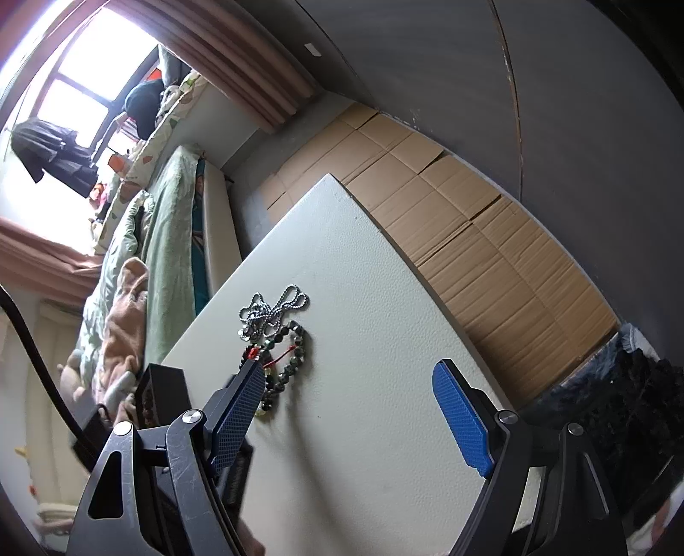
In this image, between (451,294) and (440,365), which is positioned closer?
(440,365)

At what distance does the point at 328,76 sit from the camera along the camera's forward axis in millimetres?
1004

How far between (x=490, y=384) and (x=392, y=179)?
790mm

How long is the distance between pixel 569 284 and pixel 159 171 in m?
1.94

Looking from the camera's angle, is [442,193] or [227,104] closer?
[442,193]

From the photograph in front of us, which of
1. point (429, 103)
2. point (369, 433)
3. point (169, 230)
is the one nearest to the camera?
point (369, 433)

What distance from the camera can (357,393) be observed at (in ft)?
0.61

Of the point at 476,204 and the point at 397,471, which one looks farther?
the point at 476,204

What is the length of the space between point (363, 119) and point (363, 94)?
0.12 m

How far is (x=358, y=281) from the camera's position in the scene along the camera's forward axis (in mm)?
212

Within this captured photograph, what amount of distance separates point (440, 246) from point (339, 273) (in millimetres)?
501

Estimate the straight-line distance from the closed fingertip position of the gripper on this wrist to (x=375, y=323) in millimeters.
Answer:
69

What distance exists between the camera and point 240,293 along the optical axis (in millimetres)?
301

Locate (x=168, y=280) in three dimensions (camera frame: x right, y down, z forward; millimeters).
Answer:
(-446, -36, 552)

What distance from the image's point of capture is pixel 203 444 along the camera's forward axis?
6.5cm

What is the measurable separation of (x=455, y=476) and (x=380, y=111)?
3.970 feet

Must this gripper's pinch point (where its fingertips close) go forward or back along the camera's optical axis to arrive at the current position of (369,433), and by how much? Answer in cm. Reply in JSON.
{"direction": "forward", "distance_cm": 4.2}

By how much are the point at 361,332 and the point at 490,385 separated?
0.333 feet

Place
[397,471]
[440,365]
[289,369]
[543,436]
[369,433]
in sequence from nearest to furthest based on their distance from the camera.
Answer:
[543,436]
[440,365]
[397,471]
[369,433]
[289,369]

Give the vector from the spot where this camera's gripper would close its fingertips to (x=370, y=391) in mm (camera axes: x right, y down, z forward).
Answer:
(16, 33, 51)

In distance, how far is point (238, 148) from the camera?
4.644 ft

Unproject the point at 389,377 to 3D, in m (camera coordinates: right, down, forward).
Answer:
(0.030, 0.057, 0.175)

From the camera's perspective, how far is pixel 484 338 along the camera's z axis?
20.60 inches

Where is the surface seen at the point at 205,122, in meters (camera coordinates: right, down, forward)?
(-0.847, -1.035, 1.168)

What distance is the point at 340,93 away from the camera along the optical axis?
113.6 cm

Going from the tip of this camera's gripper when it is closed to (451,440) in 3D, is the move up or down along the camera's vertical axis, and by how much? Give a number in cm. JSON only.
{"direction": "down", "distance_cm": 5.6}

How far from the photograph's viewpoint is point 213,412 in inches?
2.96
